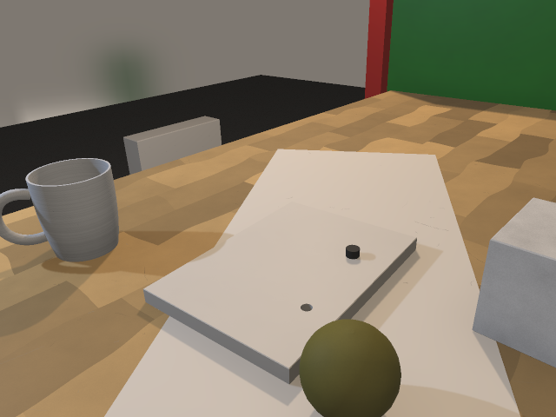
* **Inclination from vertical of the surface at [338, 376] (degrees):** 39
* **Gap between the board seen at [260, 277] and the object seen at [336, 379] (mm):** 12
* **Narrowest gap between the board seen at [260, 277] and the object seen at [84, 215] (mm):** 90
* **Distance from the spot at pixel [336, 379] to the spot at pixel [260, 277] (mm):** 149
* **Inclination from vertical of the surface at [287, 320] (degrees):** 90
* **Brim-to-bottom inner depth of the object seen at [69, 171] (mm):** 77
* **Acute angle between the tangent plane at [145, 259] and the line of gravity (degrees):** 90
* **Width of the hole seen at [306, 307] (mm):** 9
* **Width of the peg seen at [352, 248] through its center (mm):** 12
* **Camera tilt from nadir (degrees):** 64
